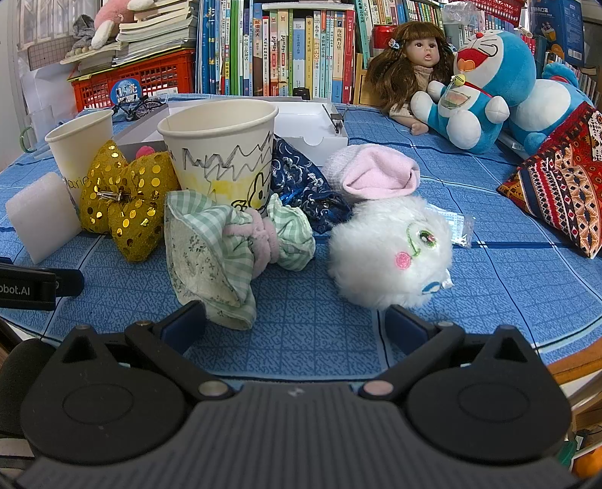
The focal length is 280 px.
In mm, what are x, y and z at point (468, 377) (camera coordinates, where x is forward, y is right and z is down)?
(53, 39, 31)

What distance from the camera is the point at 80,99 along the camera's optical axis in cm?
52.0

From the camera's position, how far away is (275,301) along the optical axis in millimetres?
160

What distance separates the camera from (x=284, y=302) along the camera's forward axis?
160mm

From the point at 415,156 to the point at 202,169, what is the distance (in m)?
0.295

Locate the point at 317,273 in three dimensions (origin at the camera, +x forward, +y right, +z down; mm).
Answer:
(178, 10, 18)

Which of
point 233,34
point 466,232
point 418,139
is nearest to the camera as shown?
point 466,232

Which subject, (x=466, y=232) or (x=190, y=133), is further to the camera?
(x=466, y=232)

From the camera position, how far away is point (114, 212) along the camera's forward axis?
6.74 inches

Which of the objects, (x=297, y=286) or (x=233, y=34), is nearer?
(x=297, y=286)

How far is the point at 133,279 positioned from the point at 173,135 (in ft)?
0.327

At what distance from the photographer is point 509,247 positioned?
0.679 feet

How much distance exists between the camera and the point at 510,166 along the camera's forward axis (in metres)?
0.359

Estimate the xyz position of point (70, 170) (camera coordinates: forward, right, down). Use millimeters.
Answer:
(187, -209, -67)

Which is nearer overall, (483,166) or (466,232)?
(466,232)

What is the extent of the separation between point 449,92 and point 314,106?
0.759 ft

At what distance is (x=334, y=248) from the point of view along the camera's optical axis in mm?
159

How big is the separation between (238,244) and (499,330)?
0.381ft

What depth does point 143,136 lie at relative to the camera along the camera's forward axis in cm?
36.5

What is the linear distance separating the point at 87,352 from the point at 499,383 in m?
0.114

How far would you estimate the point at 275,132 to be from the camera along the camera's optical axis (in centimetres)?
37.4

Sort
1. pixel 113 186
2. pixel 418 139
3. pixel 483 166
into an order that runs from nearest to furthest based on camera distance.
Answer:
pixel 113 186, pixel 483 166, pixel 418 139

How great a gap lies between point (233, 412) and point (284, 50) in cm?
67.3
